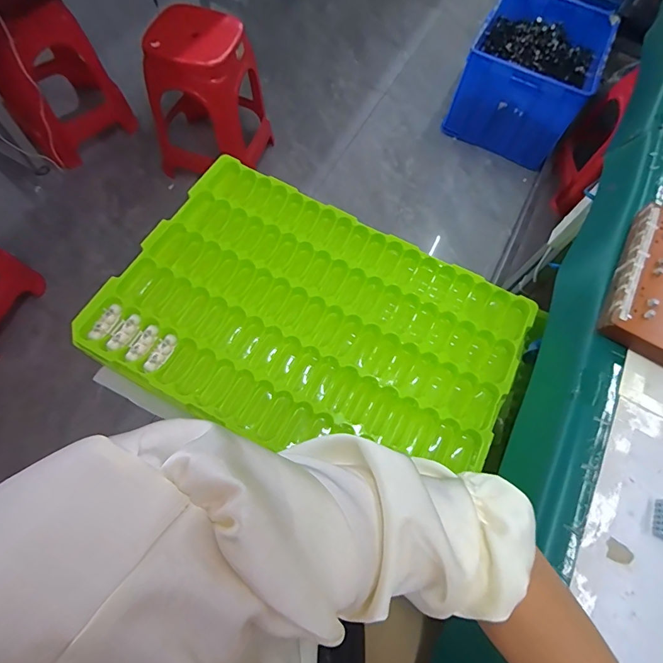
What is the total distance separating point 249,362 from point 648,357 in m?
0.51

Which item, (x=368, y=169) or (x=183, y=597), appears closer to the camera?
(x=183, y=597)

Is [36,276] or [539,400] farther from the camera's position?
[36,276]

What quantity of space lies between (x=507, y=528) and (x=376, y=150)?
179.1 cm

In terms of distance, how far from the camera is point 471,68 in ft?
5.21

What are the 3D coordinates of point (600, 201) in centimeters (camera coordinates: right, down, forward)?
(45.8, -22.0, 65.7)

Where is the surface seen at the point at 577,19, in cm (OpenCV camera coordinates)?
(109.1, -138.3, 172.3)

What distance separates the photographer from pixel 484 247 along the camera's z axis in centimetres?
155.2

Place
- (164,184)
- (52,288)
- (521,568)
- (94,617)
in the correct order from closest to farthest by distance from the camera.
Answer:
1. (94,617)
2. (521,568)
3. (52,288)
4. (164,184)

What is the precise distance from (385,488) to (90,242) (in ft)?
5.33

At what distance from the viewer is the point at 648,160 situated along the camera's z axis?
627 millimetres

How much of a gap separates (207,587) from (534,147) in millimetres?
1969

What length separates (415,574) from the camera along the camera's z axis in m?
0.23

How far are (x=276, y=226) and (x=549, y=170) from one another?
149.1cm

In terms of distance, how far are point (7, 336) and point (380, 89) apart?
1944 mm

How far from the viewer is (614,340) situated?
0.47 m

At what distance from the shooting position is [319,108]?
1890 millimetres

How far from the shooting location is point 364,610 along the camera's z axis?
21.6cm

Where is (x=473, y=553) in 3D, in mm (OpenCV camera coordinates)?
(90, 140, 242)

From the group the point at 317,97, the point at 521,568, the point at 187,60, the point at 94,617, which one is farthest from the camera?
the point at 317,97

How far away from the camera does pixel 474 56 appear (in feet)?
5.10

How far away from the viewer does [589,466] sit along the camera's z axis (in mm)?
409

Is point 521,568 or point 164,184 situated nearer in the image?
point 521,568
